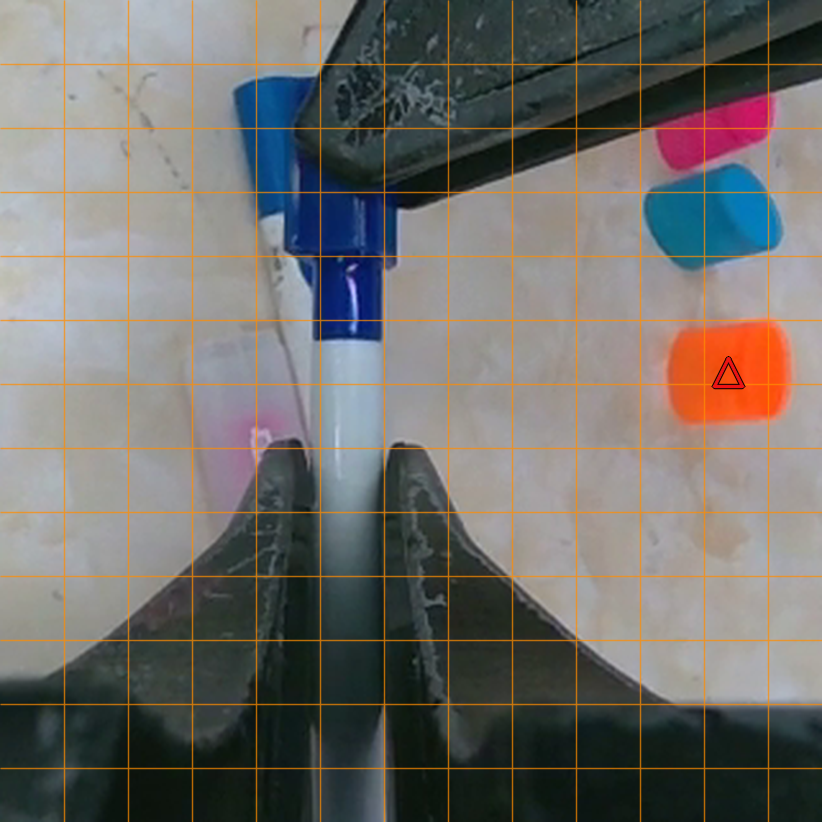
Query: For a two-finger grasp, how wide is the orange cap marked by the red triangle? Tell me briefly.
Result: Around 0.033 metres across.
